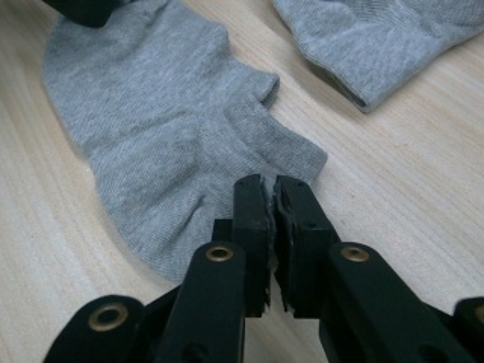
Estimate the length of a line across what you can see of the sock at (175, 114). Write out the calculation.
Physical span ≈ 7.2 cm
Opposite edges: (91, 167), (250, 68)
Span in the image = sqrt((250 - 91)^2 + (167 - 68)^2) = 187 px
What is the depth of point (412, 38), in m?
0.134
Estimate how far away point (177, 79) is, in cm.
13.1
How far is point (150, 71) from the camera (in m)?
0.136
